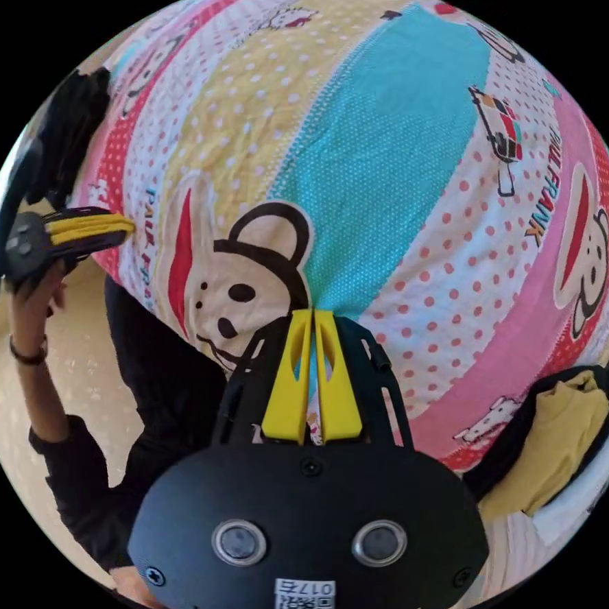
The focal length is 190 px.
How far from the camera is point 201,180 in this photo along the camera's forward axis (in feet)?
0.387

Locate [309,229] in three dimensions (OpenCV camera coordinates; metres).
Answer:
(0.003, -0.047, 0.115)

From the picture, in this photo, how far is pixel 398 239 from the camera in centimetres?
10.4

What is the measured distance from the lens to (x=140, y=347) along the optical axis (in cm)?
27.0

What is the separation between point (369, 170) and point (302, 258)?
0.069 m

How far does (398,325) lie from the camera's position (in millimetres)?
125

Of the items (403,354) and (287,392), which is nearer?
(287,392)

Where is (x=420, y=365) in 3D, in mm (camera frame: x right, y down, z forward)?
(92, 47, 131)

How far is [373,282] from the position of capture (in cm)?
11.8

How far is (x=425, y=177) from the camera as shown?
3.33 inches

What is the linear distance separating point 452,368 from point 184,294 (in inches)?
9.85

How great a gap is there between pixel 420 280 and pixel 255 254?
11.2cm

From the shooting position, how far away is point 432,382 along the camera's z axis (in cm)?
13.3

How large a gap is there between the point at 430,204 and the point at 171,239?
0.202 m

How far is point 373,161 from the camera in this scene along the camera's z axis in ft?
0.292

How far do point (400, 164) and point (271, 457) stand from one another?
0.476 ft

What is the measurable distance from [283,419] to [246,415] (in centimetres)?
1.4

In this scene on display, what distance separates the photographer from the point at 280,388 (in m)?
0.071

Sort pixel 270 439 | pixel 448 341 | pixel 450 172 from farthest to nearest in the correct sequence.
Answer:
pixel 448 341 → pixel 450 172 → pixel 270 439

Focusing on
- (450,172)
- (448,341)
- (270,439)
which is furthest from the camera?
(448,341)

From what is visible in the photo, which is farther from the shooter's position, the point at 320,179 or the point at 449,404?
the point at 449,404

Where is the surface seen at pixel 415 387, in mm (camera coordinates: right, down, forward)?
(95, 70, 138)

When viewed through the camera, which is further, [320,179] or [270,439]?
[320,179]
